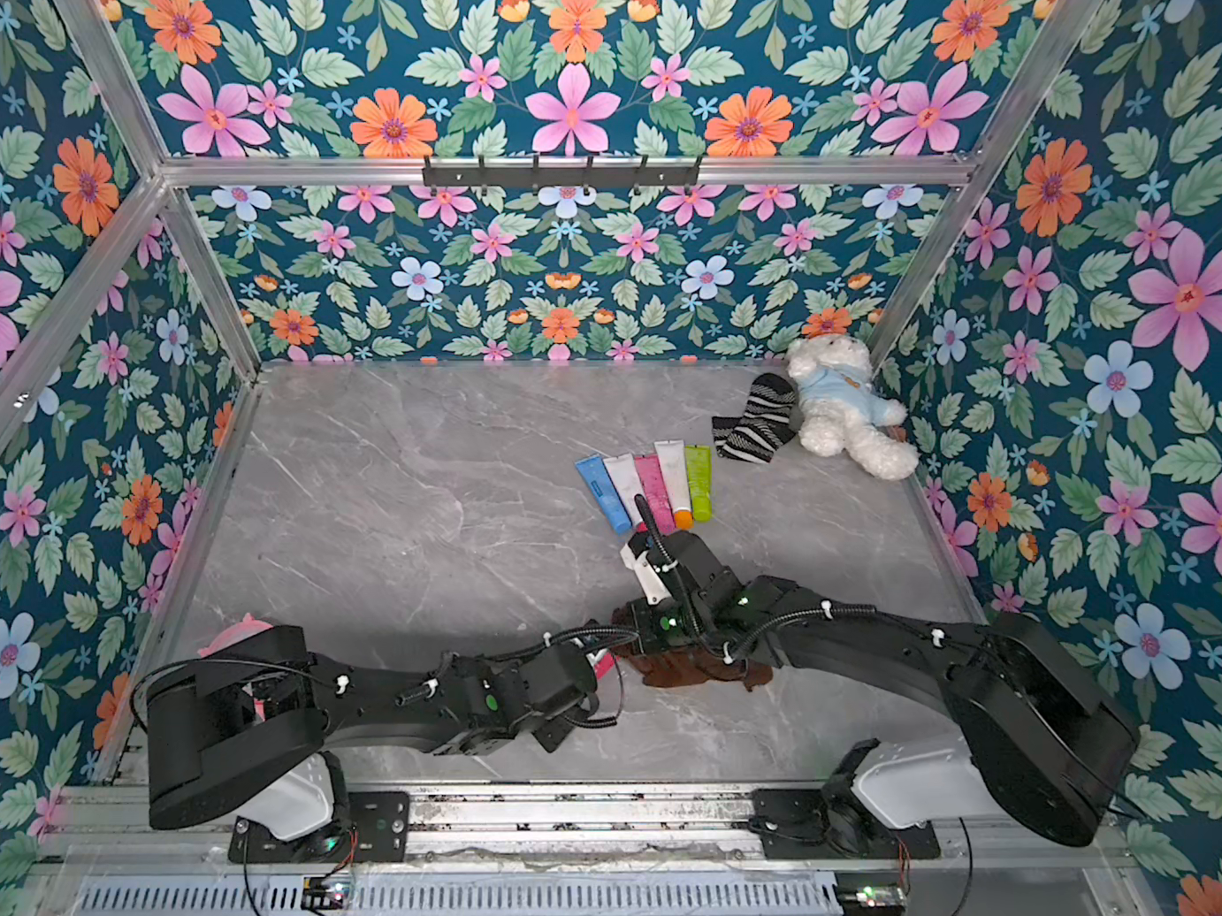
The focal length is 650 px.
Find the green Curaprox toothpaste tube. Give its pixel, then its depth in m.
(699, 457), 1.080 m
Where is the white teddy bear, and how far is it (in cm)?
(843, 414), 104.4 cm
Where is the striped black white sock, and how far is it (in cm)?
(772, 415), 111.9 cm
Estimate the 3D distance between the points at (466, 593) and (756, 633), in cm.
45.4
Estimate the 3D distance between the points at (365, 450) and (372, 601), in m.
0.273
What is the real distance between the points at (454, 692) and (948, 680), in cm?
39.5
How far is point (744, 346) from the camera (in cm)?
123.0
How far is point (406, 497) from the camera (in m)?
1.045
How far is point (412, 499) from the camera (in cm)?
104.1
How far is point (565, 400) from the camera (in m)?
1.169
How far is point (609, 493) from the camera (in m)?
1.026
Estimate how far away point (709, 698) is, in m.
0.850
